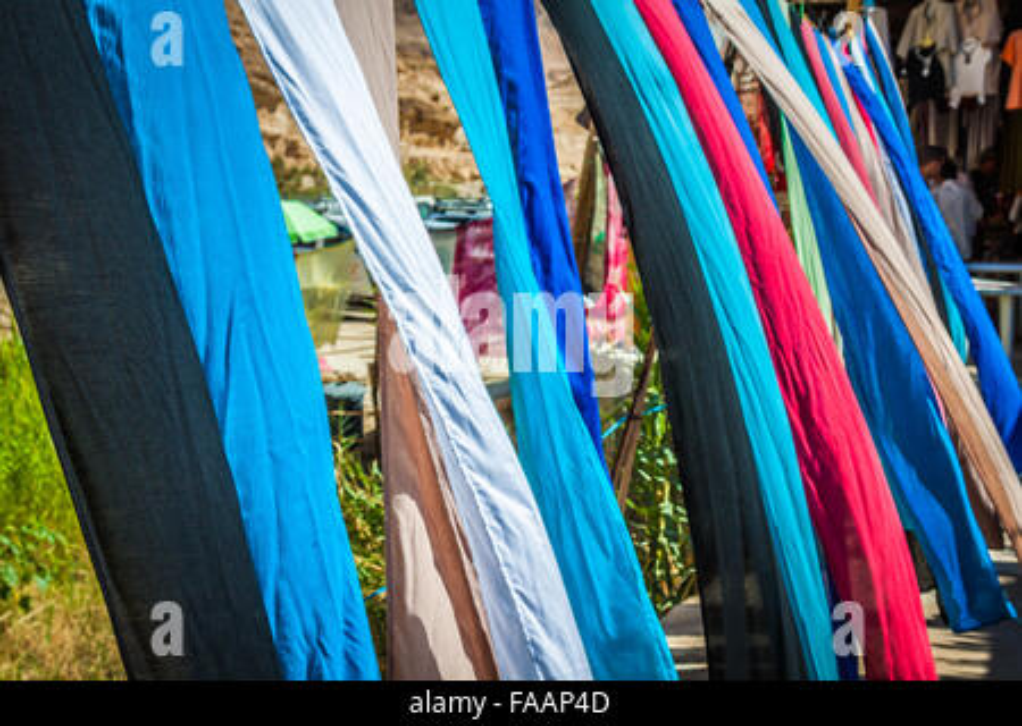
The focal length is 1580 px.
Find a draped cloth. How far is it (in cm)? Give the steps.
Position in the image: (907, 427)
Edge pixels: (807, 41), (979, 622)
Size in pixels = sqrt((979 - 807)**2 + (622 - 41)**2) = 606 px
True size ~ 180.6 cm
Distance = focal length * true size / size in pixels = 1580 * 180.6 / 606 = 470.9 cm
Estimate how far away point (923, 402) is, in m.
4.772
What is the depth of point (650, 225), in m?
3.876
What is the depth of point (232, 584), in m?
3.268
